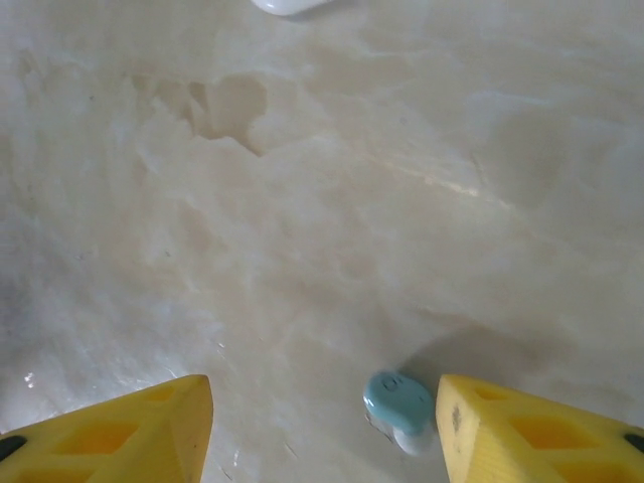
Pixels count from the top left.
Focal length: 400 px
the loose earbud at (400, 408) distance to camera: 0.119 meters.
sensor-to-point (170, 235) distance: 0.177 meters.
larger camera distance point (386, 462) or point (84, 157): Point (84, 157).
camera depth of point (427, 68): 0.116 meters.
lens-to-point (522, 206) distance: 0.108 meters.
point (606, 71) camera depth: 0.096 meters.
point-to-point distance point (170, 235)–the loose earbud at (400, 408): 0.121 meters.
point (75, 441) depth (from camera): 0.067 meters.
